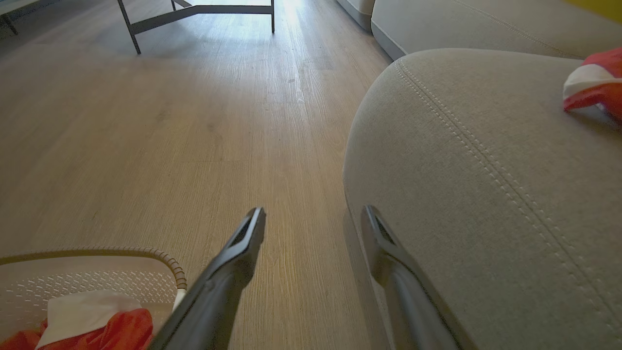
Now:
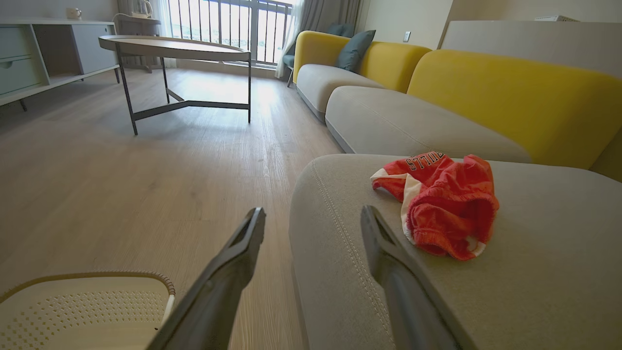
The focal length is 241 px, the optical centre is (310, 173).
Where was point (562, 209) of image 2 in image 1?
out of view
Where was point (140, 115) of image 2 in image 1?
[140, 28]
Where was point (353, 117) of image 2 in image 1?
[419, 13]
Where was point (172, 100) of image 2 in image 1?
[177, 7]
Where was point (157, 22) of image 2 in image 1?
out of view
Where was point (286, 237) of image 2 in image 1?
[334, 184]
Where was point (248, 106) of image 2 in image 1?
[271, 10]
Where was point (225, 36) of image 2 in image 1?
out of view
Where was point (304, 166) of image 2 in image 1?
[347, 87]
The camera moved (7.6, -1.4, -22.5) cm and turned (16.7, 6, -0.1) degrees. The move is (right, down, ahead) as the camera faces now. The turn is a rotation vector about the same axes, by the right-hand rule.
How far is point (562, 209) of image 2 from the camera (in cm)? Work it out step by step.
Same point in image 1: out of view, so can't triangulate
Depth by eye ~ 40.9 cm
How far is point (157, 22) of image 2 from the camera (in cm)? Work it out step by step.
Same point in image 1: out of view, so can't triangulate
Depth by eye ~ 239.1 cm
